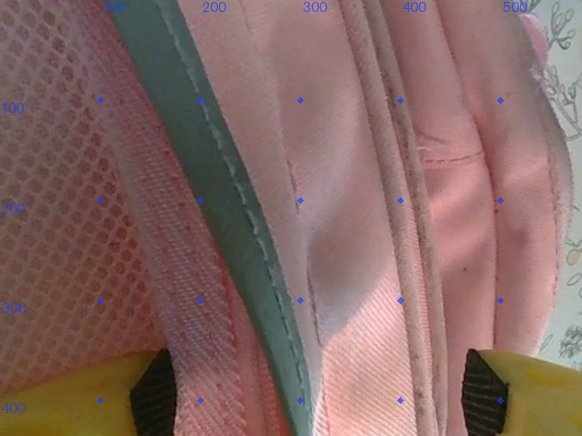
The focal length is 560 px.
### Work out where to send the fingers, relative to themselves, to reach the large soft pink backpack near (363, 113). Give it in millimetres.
right 9 mm, up 33 mm, forward 38 mm

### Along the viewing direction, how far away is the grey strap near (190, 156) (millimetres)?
about 79 mm

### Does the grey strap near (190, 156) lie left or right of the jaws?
left

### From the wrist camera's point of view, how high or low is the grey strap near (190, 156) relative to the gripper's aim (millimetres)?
up 39 mm

